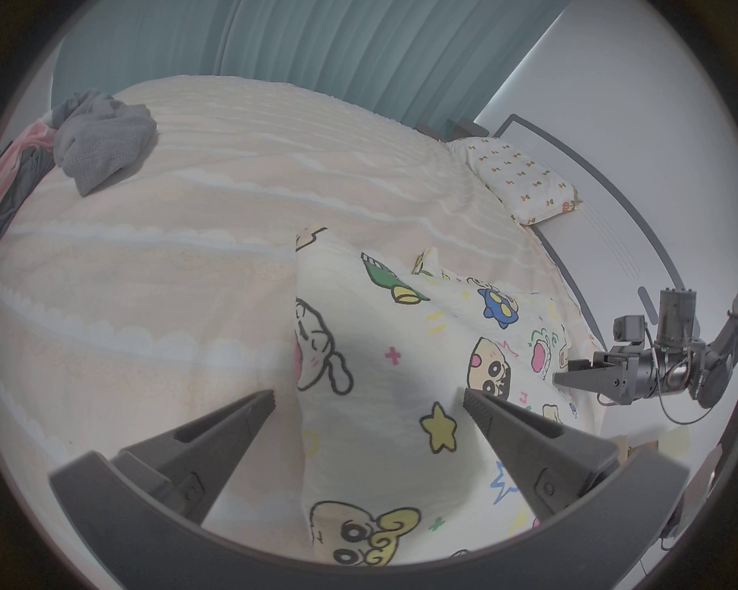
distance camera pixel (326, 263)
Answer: That's 9.7 centimeters.
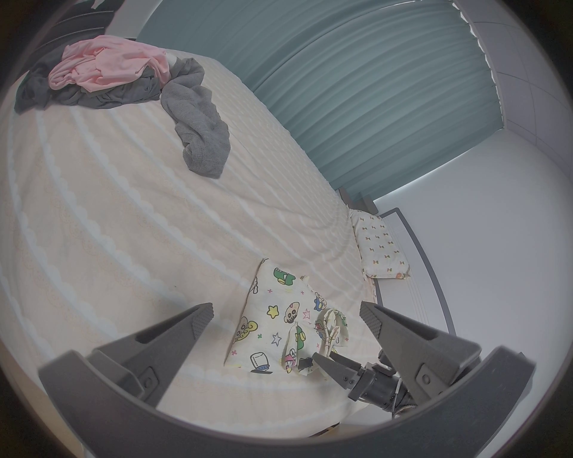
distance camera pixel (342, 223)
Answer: That's 99.0 centimeters.
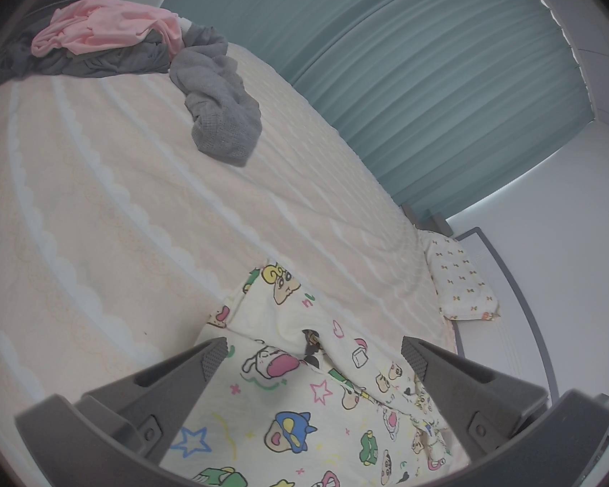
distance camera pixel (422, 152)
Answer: That's 117.0 centimeters.
